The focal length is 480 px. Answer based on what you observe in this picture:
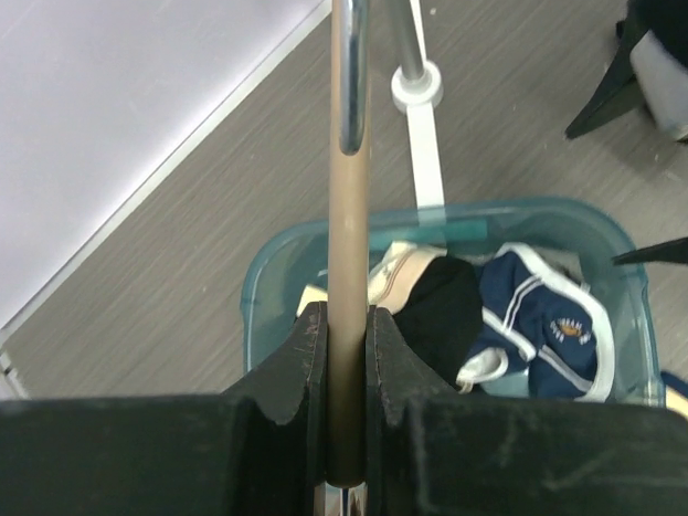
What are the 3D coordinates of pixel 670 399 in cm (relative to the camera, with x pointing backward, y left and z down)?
(-42.2, -29.5, 12.8)

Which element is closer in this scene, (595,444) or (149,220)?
(595,444)

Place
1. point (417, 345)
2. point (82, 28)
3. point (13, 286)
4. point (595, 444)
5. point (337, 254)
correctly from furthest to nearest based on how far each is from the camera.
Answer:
point (13, 286) > point (82, 28) > point (417, 345) > point (337, 254) > point (595, 444)

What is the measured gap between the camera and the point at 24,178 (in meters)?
0.533

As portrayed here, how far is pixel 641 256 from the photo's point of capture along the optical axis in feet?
0.928

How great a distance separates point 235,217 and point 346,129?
0.494 metres

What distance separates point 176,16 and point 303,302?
1.114ft

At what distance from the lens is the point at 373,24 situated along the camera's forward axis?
59.7 cm

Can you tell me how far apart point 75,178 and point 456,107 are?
1.515ft

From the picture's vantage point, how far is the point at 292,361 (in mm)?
96

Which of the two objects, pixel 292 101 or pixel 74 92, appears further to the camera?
pixel 292 101

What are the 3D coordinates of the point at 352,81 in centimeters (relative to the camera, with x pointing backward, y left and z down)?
(-11.7, -0.2, -4.3)

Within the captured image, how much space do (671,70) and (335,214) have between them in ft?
0.446

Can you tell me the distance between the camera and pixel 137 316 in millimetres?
602

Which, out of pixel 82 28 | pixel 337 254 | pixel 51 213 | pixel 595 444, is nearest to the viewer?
pixel 595 444

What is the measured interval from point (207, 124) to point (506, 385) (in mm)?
485

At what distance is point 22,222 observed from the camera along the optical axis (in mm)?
571

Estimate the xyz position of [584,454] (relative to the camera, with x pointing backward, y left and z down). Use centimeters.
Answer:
(-3.2, -1.6, 1.3)

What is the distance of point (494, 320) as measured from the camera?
438mm

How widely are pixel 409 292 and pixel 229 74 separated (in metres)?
0.378

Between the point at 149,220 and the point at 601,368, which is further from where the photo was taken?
the point at 149,220

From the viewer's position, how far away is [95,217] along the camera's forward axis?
0.638 m

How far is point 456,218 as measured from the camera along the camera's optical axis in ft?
1.455
